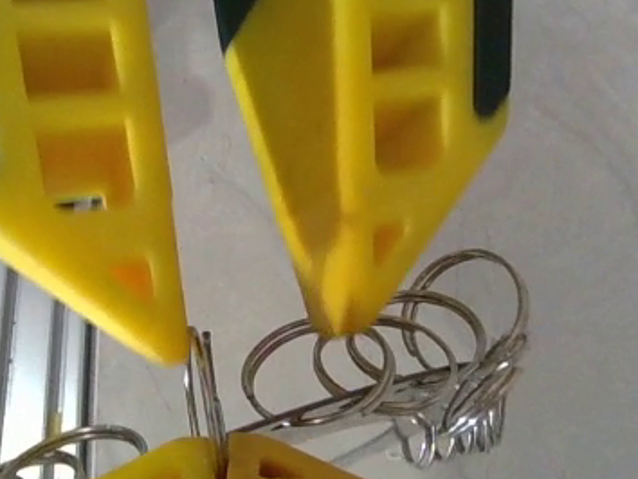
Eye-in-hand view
1. What is the depth value of the spot at pixel (516, 69)?
Looks like 54.7 centimetres.
2. How far does the spot at pixel (186, 38) lie from the point of view of this shot?
The depth is 50.9 centimetres.
3. Let me know the depth of the spot at pixel (330, 283).
Estimated at 10.4 centimetres.
4. The spot at pixel (47, 298) or the spot at pixel (417, 209), which one's closer?
It's the spot at pixel (417, 209).
